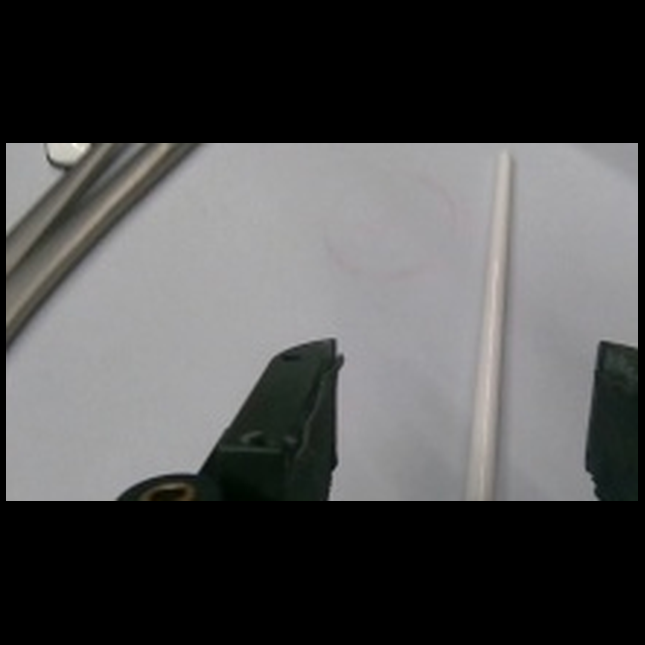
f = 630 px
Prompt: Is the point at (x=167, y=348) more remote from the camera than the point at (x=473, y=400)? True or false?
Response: true

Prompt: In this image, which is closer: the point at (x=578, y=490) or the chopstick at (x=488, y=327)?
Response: the point at (x=578, y=490)

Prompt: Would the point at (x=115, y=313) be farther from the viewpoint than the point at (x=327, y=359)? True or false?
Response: true

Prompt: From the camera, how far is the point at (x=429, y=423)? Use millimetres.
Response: 153 millimetres

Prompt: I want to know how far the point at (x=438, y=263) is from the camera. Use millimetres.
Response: 177 millimetres

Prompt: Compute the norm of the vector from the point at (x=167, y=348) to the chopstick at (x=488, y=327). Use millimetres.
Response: 89 millimetres

